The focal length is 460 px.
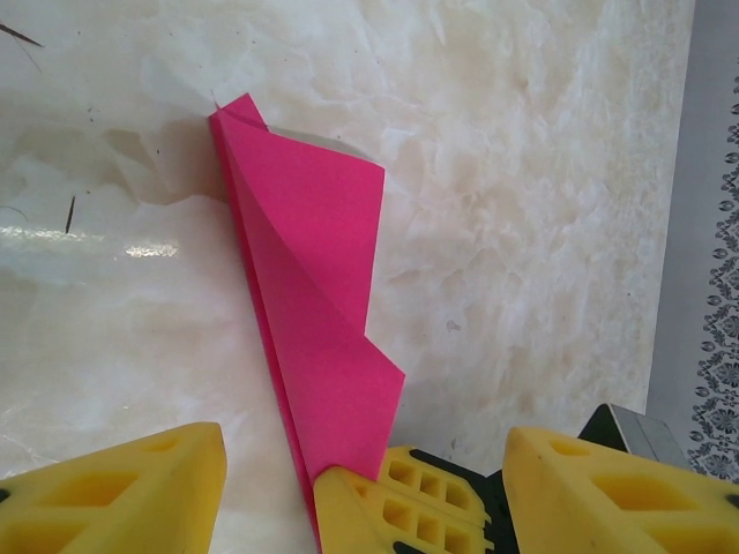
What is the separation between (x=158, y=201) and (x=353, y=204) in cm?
7.6

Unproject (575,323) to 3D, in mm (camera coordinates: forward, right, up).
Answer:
(367, 173, -35)

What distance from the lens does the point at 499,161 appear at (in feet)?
0.859

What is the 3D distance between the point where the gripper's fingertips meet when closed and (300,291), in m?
0.077

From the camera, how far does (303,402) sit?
163mm

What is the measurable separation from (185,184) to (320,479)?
11.3 centimetres

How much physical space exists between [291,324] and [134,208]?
0.062 meters

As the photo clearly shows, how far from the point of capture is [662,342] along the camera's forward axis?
0.570 metres

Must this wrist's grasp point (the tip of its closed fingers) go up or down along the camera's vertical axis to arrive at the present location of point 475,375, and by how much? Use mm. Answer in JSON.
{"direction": "down", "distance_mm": 22}

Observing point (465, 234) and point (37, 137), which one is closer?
point (37, 137)

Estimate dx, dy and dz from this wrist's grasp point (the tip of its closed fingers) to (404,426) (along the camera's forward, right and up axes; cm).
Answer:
(13.3, 2.1, -3.8)

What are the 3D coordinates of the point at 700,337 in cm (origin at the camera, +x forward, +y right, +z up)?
(55.9, 42.1, -7.1)

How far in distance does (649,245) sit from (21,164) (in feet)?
1.814

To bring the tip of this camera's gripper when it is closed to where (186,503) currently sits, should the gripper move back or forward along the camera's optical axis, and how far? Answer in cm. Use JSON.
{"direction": "back", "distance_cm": 1.9}

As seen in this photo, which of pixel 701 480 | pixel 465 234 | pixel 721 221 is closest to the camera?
pixel 701 480

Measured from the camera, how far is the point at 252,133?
0.492 feet

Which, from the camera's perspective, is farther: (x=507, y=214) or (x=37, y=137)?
(x=507, y=214)

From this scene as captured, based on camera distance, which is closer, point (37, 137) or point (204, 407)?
point (37, 137)

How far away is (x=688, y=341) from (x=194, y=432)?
0.653 meters

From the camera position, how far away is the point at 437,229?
0.228 metres

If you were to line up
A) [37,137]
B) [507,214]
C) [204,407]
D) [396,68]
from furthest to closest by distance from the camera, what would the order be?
[507,214]
[396,68]
[204,407]
[37,137]

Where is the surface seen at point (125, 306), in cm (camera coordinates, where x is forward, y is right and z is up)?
(13.1, -6.9, -0.7)

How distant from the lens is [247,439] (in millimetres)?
164

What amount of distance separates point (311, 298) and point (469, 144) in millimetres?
133

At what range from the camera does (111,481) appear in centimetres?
7.1

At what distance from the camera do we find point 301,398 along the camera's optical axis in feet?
0.534

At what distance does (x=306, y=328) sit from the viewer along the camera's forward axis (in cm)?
16.0
